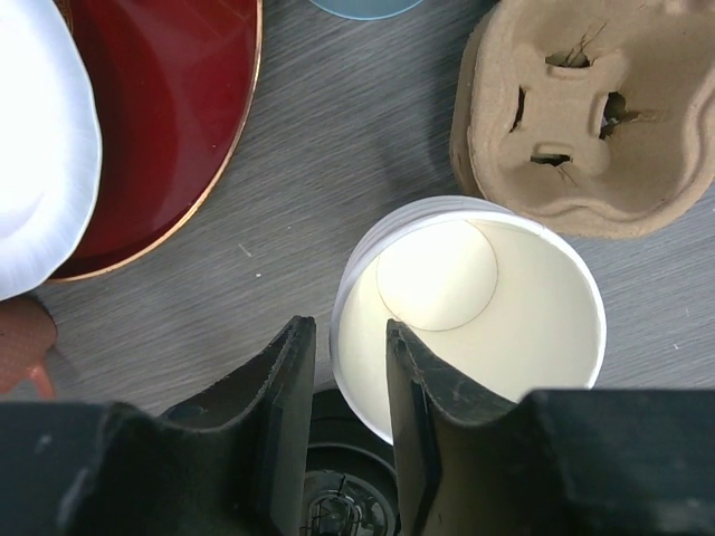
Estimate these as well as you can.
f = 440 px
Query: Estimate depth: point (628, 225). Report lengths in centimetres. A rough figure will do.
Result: Somewhere near 19 cm.
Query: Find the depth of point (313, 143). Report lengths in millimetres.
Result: Estimated at 256 mm.
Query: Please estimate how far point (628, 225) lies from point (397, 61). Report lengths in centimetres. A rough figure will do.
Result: I'd say 15 cm.
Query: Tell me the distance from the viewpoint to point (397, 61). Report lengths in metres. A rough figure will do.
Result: 0.24 m, roughly.
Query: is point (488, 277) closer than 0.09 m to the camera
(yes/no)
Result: no
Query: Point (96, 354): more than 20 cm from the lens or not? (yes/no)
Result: yes
